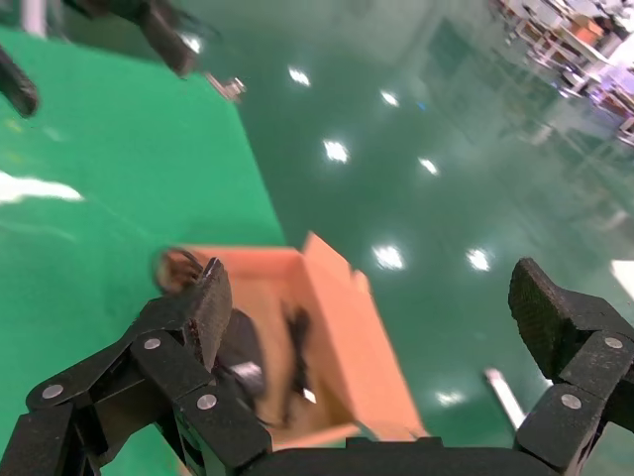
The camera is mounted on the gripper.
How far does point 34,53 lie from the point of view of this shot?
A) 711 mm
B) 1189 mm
A
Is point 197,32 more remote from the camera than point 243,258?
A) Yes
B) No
A
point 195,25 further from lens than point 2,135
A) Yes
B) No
A
